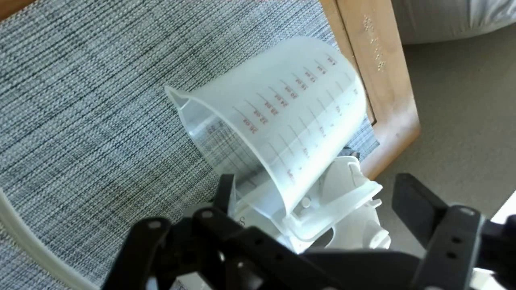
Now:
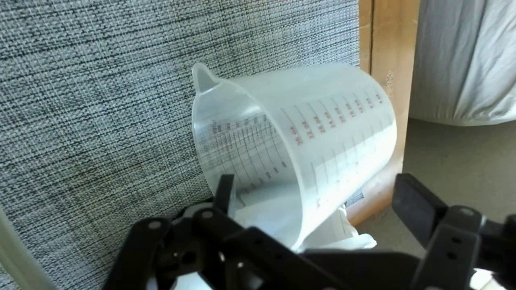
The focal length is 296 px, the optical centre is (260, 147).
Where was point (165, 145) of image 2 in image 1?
[173, 156]
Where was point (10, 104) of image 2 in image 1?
[46, 164]
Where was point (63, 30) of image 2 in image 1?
[60, 96]
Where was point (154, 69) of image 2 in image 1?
[140, 99]
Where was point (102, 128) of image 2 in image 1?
[118, 159]
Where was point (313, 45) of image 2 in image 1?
[273, 24]
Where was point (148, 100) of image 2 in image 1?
[145, 125]
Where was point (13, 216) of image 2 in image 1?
[80, 242]
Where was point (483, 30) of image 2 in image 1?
out of view
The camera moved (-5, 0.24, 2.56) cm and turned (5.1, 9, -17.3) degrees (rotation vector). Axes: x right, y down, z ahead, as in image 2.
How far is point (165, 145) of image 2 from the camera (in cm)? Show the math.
Same point in image 1: (173, 156)
Lens distortion: small
With the camera's turn undone = (173, 156) rotated by (-5.1, -9, 17.3) degrees = (117, 148)
Shift in x = 117 − 165 = -48 px
Pixels from centre = 117 − 260 = -143 px
Depth = (focal length × move right − pixels from centre × move ahead) / shift = (296 × (-5) − (-143) × 2.56) / (-48) = (-1480 − (-366.08)) / (-48) = -1113.92 / (-48) = 23.2 cm
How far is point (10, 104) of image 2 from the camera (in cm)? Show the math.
Same point in image 1: (46, 164)
Lens distortion: small
With the camera's turn undone = (46, 164) rotated by (-5.1, -9, 17.3) degrees = (-32, 113)
Shift in x = -32 − 10 = -42 px
Pixels from centre = -32 − 260 = -292 px
Depth = (focal length × move right − pixels from centre × move ahead) / shift = (296 × (-5) − (-292) × 2.56) / (-42) = (-1480 − (-747.52)) / (-42) = -732.48 / (-42) = 17.4 cm
